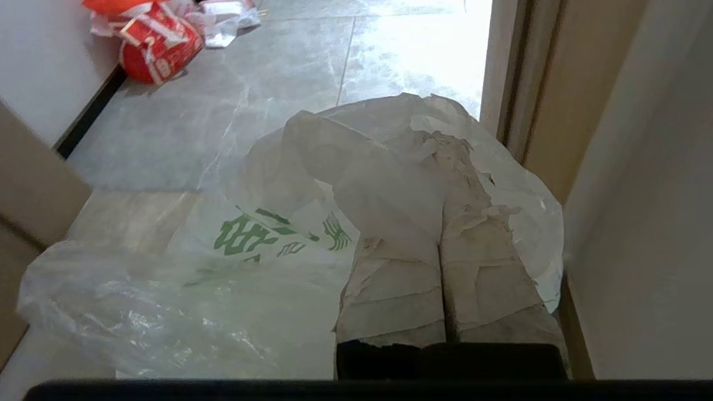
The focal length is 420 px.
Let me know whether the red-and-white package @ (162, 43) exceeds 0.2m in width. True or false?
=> True
